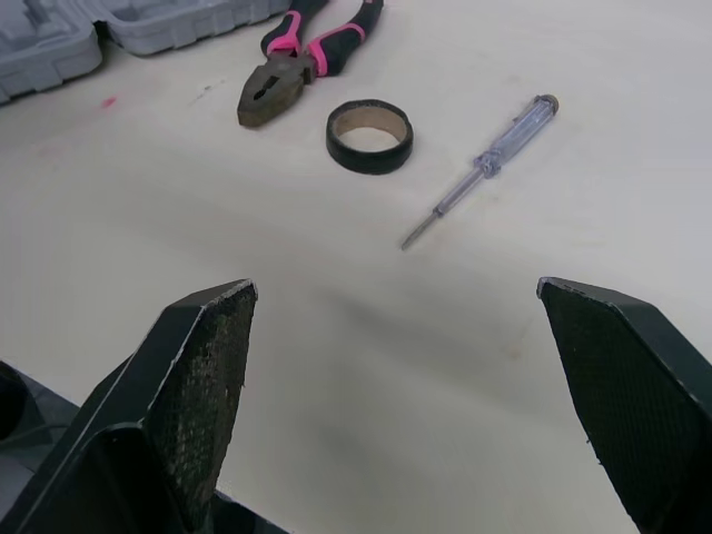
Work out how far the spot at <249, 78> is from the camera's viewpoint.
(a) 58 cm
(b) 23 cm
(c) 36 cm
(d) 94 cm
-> (b) 23 cm
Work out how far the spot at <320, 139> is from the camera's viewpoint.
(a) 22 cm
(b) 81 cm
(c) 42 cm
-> (a) 22 cm
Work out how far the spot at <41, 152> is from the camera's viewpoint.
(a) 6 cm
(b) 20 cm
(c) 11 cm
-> (b) 20 cm
